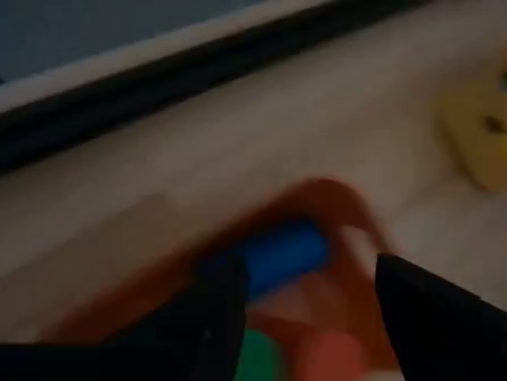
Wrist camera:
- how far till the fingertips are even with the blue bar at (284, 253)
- 0.07 meters
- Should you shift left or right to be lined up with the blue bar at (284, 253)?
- left
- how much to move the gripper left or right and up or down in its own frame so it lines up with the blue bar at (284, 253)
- 0.01 meters left, 0.03 meters down
